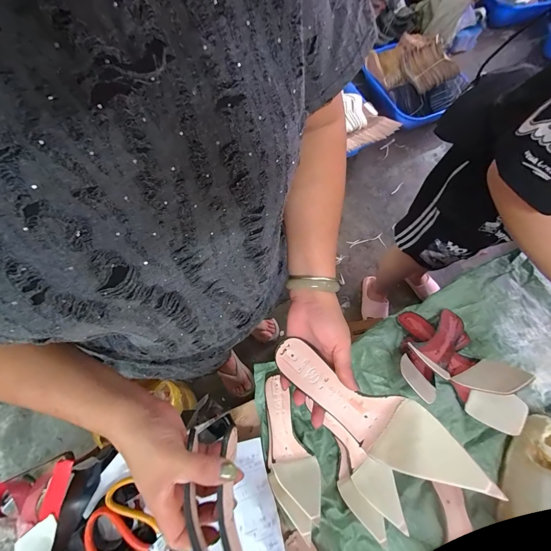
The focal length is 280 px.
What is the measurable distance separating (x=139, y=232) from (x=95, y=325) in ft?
0.222

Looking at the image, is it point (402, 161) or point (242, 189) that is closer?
point (242, 189)

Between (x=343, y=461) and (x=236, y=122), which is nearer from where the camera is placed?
(x=236, y=122)

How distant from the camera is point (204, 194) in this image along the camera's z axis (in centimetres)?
17.2

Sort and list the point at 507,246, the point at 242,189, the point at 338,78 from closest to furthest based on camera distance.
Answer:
the point at 242,189, the point at 338,78, the point at 507,246

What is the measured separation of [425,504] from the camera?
47.1cm

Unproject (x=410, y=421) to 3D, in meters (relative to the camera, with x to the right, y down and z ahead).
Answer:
(0.152, 0.164, 0.321)

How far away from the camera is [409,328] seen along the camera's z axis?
2.002 ft

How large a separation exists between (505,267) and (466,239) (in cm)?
10.9

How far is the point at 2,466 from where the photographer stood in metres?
1.126

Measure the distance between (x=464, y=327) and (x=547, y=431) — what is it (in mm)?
211

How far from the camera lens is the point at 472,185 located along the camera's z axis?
61.1cm

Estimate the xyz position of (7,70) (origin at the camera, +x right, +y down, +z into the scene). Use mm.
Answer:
(-108, -83, 114)

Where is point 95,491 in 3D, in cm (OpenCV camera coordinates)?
(-29.1, 34.9, 45.9)

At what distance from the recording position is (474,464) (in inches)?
10.30

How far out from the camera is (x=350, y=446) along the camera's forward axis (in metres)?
0.521

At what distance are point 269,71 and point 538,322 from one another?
0.764m

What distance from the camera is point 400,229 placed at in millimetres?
914

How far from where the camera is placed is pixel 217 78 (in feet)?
0.475

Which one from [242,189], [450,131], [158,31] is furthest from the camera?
[450,131]

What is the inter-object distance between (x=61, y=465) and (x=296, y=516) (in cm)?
37.0

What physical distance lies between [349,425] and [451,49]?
9.186 feet

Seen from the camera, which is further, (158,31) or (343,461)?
(343,461)
